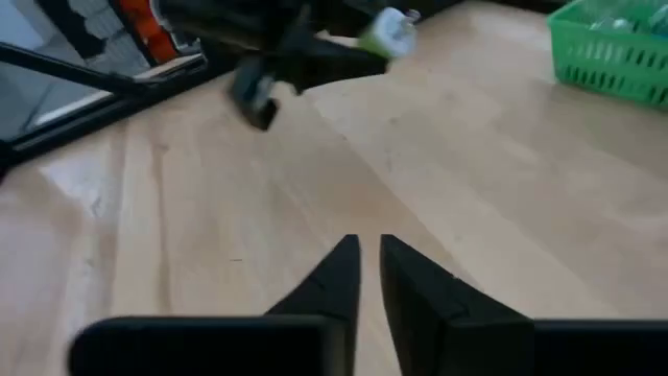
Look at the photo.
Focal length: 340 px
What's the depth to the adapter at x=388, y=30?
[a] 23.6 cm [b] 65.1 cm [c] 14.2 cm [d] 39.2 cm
[a] 23.6 cm
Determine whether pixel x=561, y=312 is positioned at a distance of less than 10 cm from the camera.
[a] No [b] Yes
[a] No
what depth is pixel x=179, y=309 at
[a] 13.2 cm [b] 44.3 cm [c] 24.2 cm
[c] 24.2 cm
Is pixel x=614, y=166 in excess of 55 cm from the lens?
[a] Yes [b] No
[b] No
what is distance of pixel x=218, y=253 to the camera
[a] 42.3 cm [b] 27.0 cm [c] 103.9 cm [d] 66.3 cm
[b] 27.0 cm
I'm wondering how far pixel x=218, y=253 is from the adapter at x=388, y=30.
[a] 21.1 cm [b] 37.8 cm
[a] 21.1 cm
